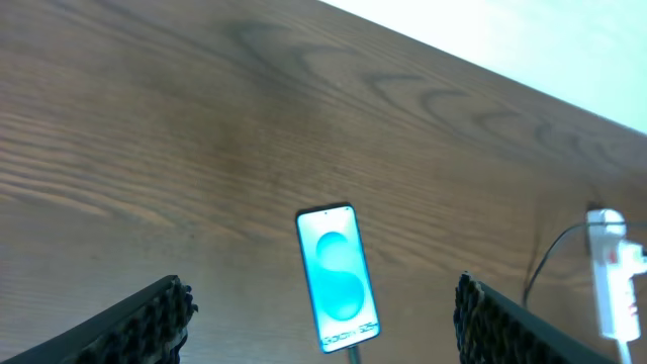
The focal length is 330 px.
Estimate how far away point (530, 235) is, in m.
0.514
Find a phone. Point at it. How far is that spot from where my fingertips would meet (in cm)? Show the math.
Where the fingertips would meet: pixel (322, 298), depth ≈ 9.5 cm
Phone: pixel (347, 323), depth ≈ 37.4 cm
Ahead = object depth − fingertip depth = 37.4 − 9.5 = 27.9 cm
Right of the fingertips ≈ 2.5 cm
Down from the fingertips ≈ 12.7 cm
Straight-line distance = √(ahead² + right² + down²) = √(27.9² + 2.5² + 12.7²) = 30.8 cm
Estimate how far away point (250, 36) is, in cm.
42.1
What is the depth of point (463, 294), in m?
0.099
